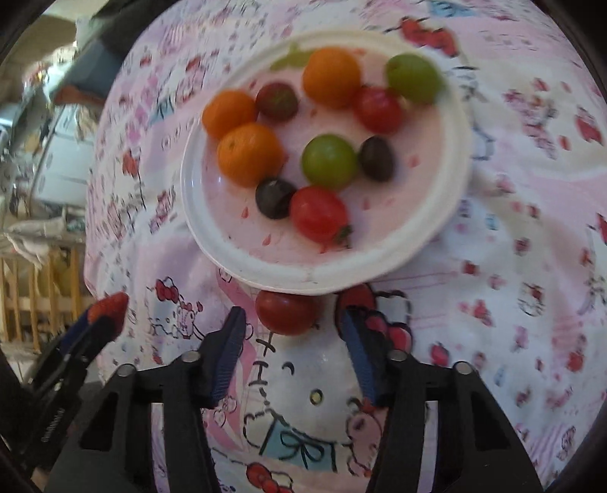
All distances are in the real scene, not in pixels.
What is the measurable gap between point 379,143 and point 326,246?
0.208 feet

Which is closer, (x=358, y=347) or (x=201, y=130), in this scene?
(x=358, y=347)

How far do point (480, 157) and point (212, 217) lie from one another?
0.561ft

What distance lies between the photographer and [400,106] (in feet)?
0.337

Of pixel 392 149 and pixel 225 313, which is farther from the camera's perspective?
pixel 225 313

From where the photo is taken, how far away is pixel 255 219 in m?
0.155

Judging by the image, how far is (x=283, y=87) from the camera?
5.28 inches

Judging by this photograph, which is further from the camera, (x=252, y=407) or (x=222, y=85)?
(x=222, y=85)

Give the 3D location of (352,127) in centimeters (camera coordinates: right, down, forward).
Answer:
(3.7, -8.0, 13.2)

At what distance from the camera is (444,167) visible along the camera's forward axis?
9.2 centimetres

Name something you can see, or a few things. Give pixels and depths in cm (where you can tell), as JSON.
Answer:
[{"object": "cherry tomato", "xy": [286, 312], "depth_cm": 11.7}, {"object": "tablecloth", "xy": [512, 235]}, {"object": "plate", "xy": [392, 221], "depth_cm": 11.0}]

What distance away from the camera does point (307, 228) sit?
0.118 meters

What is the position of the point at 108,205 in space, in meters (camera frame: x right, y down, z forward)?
(-0.256, -0.065, 0.242)

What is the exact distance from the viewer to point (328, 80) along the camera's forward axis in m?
0.111

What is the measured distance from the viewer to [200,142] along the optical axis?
0.539 ft

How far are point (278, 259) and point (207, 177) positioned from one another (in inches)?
3.58

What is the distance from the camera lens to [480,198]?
0.089m

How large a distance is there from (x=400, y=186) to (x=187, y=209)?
14.0cm
